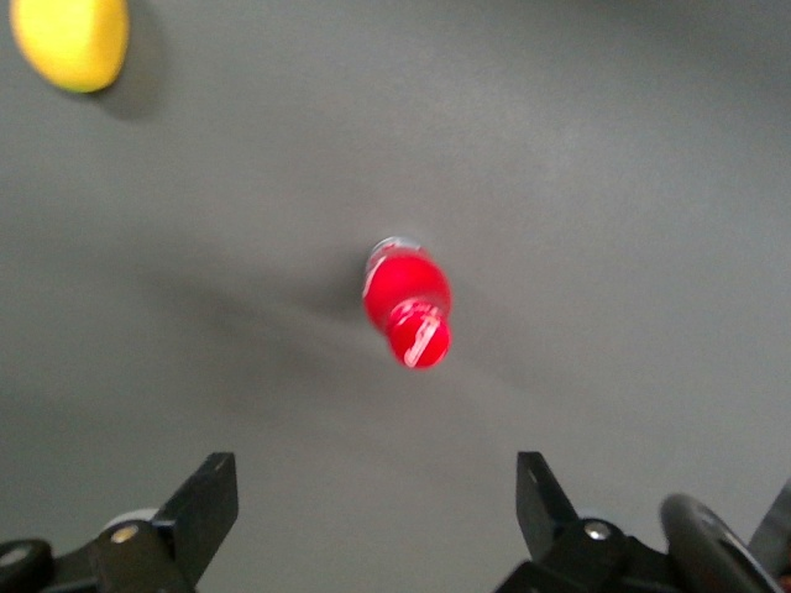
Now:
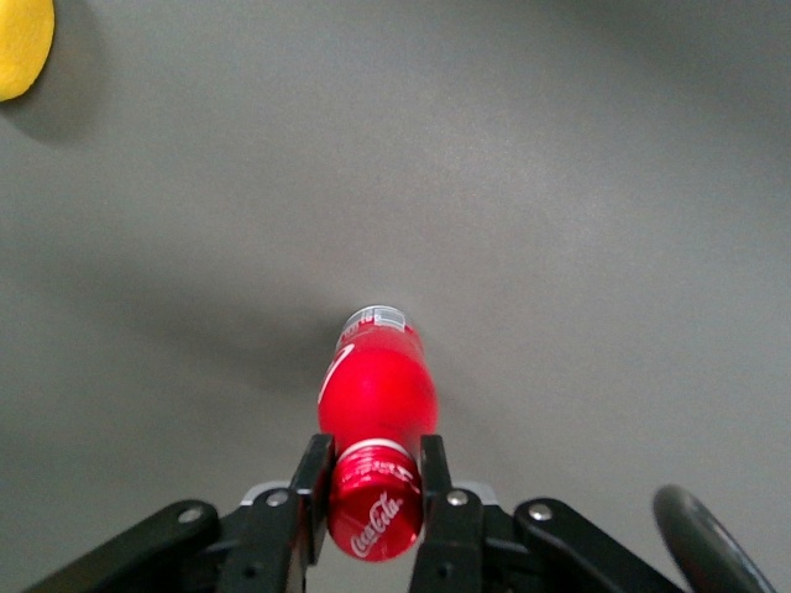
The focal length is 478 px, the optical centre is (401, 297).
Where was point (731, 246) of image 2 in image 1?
[690, 163]
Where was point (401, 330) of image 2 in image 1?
[417, 249]
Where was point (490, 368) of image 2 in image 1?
[492, 279]
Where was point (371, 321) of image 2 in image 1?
[393, 245]
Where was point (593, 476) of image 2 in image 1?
[585, 364]
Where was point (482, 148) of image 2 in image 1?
[474, 96]
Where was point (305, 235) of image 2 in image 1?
[336, 179]
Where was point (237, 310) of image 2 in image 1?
[286, 244]
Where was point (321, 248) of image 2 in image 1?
[349, 189]
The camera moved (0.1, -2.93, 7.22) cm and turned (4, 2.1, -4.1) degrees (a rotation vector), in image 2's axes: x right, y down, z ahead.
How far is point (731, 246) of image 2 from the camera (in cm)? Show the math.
In image 1: (690, 163)
Lens distortion: small
With the camera's turn undone = (690, 163) rotated by (-4, -2.1, 4.1) degrees = (670, 220)
Disparity in x = 670 − 731 = -61 px
Pixels from centre = 670 − 401 = 269 px
Depth = (focal length × move right − pixels from centre × move ahead) ÷ disparity = (478 × 0.1 − 269 × 7.22) ÷ (-61) = (47.8 − 1942.18) ÷ (-61) = -1894.38 ÷ (-61) = 31.1 cm
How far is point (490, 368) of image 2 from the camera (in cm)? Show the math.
In image 1: (492, 279)
Lens distortion: small
With the camera's turn undone = (492, 279) rotated by (-4, -2.1, 4.1) degrees = (474, 318)
Disparity in y = 318 − 368 = -50 px
Pixels from centre = 318 − 297 = 21 px
Depth = (focal length × move down − pixels from centre × move ahead) ÷ disparity = (478 × (-2.93) − 21 × 7.22) ÷ (-50) = (-1400.54 − 151.62) ÷ (-50) = -1552.16 ÷ (-50) = 31.0 cm
